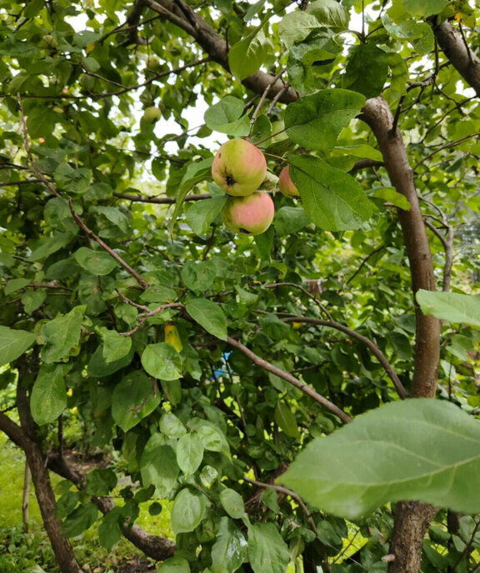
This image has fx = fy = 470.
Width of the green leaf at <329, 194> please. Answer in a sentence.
The span of the green leaf at <329, 194> from edge to edge is 59 millimetres.
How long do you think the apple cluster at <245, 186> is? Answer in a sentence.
Measured end to end, the apple cluster at <245, 186> is approximately 110 millimetres.
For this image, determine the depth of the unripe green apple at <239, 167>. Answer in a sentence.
Relative to the camera, the unripe green apple at <239, 167> sits at a depth of 491 millimetres.
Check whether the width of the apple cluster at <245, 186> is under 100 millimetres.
yes
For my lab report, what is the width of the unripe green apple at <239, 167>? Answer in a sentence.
A grasp on the unripe green apple at <239, 167> requires a jaw opening of about 61 millimetres.
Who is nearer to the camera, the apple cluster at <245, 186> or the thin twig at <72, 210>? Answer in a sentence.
Between the apple cluster at <245, 186> and the thin twig at <72, 210>, the one more in the foreground is the apple cluster.
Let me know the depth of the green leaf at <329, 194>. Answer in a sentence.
The camera is separated from the green leaf at <329, 194> by 486 millimetres.
